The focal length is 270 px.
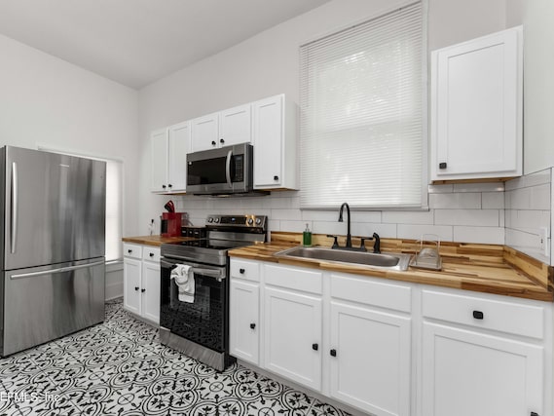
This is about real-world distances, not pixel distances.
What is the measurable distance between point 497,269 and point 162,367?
243 cm

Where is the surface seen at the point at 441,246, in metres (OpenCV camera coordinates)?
(1.15, 0.27, 1.97)

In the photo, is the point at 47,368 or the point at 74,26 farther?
the point at 74,26

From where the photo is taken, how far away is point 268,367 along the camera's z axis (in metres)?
1.95

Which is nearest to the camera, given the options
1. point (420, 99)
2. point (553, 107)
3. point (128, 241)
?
point (553, 107)

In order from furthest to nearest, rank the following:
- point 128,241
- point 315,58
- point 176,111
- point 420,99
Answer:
point 176,111 → point 128,241 → point 315,58 → point 420,99

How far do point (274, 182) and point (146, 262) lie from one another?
1.62 meters

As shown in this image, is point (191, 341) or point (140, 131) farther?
point (140, 131)

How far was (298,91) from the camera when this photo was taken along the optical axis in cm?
258

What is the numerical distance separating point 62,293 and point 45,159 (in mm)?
1306

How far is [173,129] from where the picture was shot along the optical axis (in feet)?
10.0

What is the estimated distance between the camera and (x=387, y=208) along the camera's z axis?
2.16 meters

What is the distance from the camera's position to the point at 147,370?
211 cm

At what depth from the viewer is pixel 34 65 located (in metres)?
2.96

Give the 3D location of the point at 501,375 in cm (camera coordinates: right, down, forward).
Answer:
(100, 75, 127)

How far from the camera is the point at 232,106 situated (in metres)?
3.04

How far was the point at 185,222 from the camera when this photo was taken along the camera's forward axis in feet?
11.1

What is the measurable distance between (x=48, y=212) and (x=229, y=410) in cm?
233

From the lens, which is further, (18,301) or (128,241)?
(128,241)

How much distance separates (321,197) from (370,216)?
0.45 metres

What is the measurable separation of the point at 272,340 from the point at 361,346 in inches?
25.2

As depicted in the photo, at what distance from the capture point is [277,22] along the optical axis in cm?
268

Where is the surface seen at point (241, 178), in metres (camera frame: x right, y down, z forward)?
(-0.32, -0.26, 2.42)
